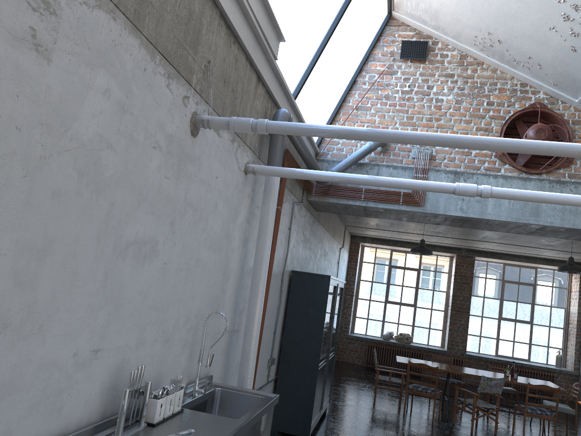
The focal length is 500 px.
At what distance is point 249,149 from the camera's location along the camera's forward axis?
15.6 ft

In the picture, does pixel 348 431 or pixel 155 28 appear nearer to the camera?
pixel 155 28

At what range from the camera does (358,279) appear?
647 inches

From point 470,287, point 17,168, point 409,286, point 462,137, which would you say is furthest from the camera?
point 409,286

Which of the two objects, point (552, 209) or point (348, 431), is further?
point (348, 431)

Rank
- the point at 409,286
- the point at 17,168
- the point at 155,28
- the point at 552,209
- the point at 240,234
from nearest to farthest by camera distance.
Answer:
the point at 17,168, the point at 155,28, the point at 240,234, the point at 552,209, the point at 409,286

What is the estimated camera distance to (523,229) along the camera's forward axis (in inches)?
304

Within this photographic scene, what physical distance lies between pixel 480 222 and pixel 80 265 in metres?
6.49

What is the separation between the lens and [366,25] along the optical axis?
7390mm

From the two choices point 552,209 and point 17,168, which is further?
point 552,209

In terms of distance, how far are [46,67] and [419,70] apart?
6.82 meters

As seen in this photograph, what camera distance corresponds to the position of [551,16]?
5.97m

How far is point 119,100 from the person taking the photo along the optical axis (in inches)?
101

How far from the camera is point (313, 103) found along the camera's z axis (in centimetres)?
696

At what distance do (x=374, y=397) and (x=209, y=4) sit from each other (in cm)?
870

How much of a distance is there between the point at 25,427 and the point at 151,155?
1.53 m

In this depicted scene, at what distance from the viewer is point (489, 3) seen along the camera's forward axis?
6.43 m

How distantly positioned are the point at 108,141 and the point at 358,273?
1443cm

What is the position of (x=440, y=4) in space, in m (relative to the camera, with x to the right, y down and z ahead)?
(2.12, -3.00, 7.10)

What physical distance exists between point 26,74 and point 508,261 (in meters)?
15.4

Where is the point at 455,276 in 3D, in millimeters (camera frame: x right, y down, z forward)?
(4990, 1772, 15181)

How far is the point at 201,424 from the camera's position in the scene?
3136 mm

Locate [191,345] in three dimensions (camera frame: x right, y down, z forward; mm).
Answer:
(-767, 987, 3899)
